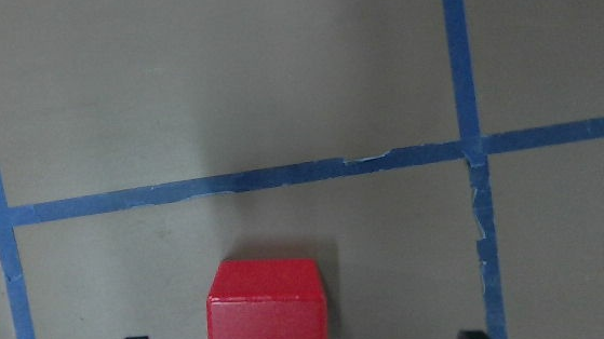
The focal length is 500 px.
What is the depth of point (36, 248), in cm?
25.4
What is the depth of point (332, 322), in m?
0.253
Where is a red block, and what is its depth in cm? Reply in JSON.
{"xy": [266, 303], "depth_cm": 20.3}
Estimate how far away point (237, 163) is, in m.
0.246
